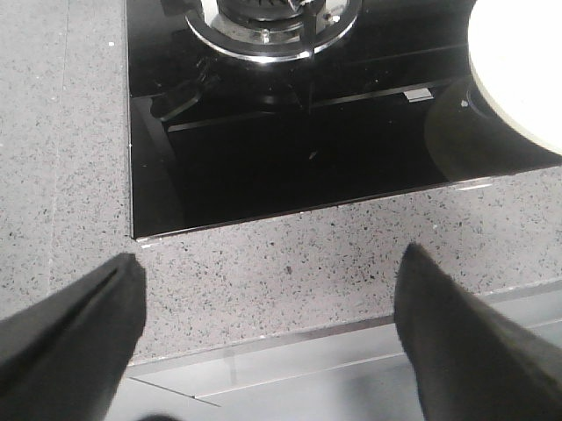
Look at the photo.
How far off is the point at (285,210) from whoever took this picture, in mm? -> 324
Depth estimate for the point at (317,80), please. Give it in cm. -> 38.6
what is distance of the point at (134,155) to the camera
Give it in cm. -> 35.2
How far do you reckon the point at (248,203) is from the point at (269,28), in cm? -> 17.4
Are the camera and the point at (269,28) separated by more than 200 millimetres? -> yes
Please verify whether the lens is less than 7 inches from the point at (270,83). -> no
